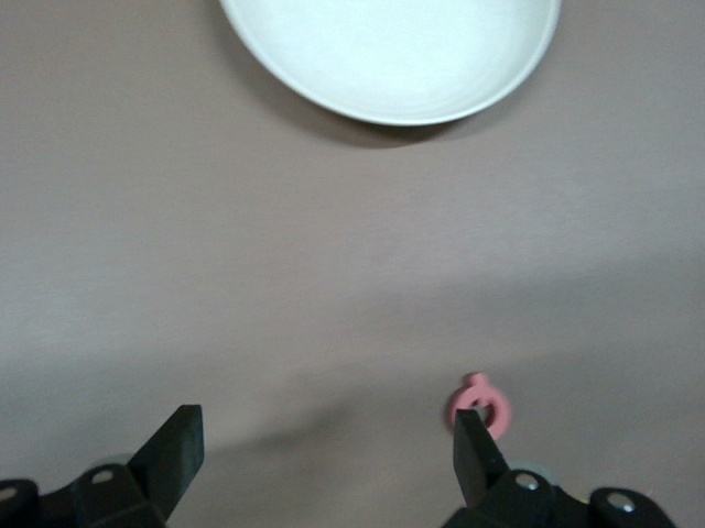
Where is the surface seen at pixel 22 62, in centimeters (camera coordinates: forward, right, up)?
(22.7, -17.8, 11.1)

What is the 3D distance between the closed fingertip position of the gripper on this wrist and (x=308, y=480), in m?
0.083

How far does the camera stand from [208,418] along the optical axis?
0.223 metres

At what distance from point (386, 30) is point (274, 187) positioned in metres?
0.120

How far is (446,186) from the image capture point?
0.258 meters

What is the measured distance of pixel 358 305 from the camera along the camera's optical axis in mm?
242

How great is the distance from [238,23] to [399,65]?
0.095 meters

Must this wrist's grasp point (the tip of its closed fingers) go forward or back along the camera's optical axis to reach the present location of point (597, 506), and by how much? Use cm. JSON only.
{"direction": "back", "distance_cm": 6.9}

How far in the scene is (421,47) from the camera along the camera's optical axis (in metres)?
0.260

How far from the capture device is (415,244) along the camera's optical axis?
25.1cm

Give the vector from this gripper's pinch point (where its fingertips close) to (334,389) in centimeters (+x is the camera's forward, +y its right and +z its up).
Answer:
(7.1, -0.2, -0.5)

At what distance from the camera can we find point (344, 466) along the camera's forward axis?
23.1 cm

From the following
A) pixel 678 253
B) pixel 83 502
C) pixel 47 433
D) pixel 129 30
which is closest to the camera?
pixel 83 502

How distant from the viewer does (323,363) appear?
0.236 meters

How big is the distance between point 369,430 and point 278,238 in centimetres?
11.8

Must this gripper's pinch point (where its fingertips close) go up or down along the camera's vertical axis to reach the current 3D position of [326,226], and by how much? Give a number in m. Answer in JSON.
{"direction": "up", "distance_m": 0.087}

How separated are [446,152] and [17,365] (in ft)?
0.853

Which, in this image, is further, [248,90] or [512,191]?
[512,191]

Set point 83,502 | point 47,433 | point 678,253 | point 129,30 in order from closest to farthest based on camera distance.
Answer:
point 83,502 < point 47,433 < point 129,30 < point 678,253

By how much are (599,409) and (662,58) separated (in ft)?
0.794

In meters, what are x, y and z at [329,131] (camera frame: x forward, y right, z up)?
(0.250, -0.015, 0.081)

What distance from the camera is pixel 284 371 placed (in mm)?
232

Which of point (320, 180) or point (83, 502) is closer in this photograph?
point (83, 502)

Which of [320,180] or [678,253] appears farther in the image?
[678,253]

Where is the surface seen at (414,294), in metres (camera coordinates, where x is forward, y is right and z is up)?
(0.248, 0.034, -0.015)

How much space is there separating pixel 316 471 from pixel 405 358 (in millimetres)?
78

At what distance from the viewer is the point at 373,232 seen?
24.8cm
